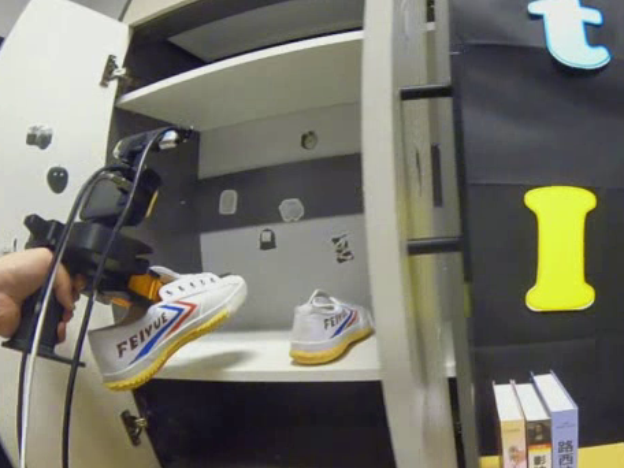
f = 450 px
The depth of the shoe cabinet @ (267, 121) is 84.3 centimetres.
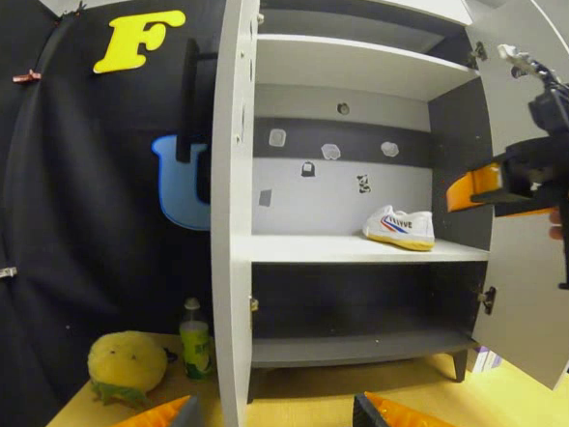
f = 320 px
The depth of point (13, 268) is 64.5 centimetres.
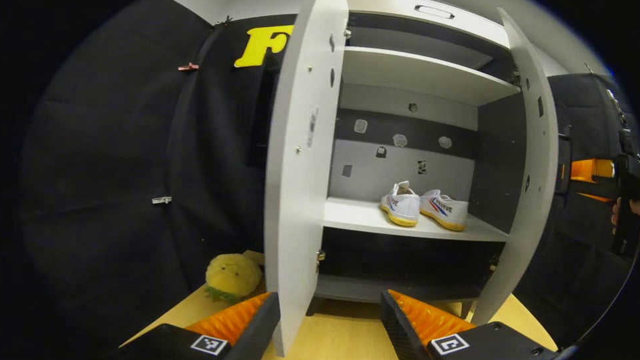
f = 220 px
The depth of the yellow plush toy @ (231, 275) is 50.7 centimetres.
